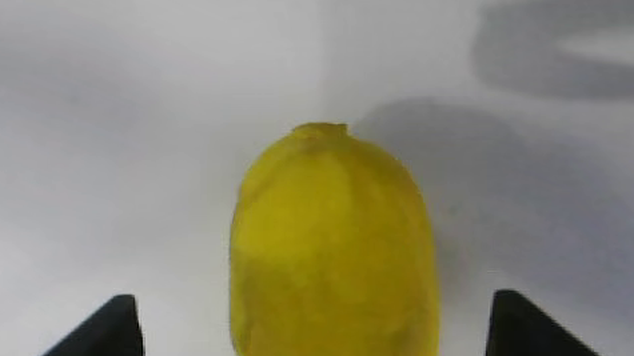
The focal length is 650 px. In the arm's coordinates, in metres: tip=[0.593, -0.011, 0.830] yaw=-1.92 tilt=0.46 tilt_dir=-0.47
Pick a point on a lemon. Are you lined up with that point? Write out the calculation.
Lemon: at (335, 276)
Spot straight below the gripper: (311, 332)
Offset right in the picture ≈ 0.005 m
Offset up in the picture ≈ 0.012 m
Picture right, in the arm's axes = (cos(yaw), sin(yaw)) = (cos(-1.92), sin(-1.92)) = (-0.342, -0.940)
Picture up, in the arm's axes = (-sin(yaw), cos(yaw)) = (0.940, -0.342)
Move = offset right × picture right + offset up × picture up = 0.005 × (-0.342, -0.940) + 0.012 × (0.940, -0.342) = (0.010, -0.009) m
Goal = tip + move = (0.593, -0.011) + (0.010, -0.009) = (0.603, -0.020) m
Distance to move = √(0.010² + (-0.009)²) = 0.013 m
Lined up (within 0.02 m)? 0.013 < 0.02, so yes
